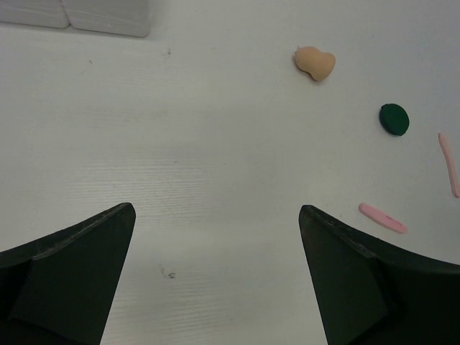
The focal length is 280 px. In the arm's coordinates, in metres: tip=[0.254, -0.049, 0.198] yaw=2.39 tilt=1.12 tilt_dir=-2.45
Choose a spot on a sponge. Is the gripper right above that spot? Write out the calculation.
Sponge: at (315, 63)
Spot straight below the gripper: (181, 225)
Gap right in the image ≈ 0.167 m
Gap up in the image ≈ 0.219 m
Image right, in the arm's axes = (cos(yaw), sin(yaw)) = (cos(2.39), sin(2.39)) = (-0.731, 0.683)
Image up, in the arm's axes = (-sin(yaw), cos(yaw)) = (-0.683, -0.731)
Move = gap right × image right + gap up × image up = 0.167 × (-0.731, 0.683) + 0.219 × (-0.683, -0.731) = (-0.272, -0.046) m
Goal = tip + move = (0.254, -0.049) + (-0.272, -0.046) = (-0.018, -0.095) m
Length of the move = √((-0.272)² + (-0.046)²) = 0.276 m
Lined up (within 0.02 m)? 0.276 ≥ 0.02, so no
